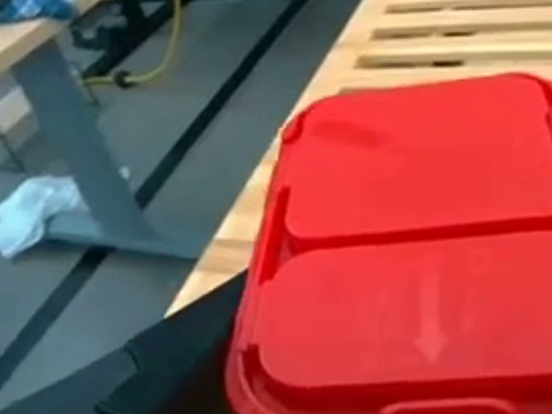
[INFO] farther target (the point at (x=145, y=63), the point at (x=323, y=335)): The point at (x=145, y=63)
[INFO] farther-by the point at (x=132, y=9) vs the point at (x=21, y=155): 0.7 m
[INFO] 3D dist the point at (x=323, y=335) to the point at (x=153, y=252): 1.8 m
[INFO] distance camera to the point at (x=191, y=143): 2.2 m
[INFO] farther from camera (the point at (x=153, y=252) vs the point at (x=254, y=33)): The point at (x=254, y=33)
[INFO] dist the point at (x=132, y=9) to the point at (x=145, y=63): 0.5 m
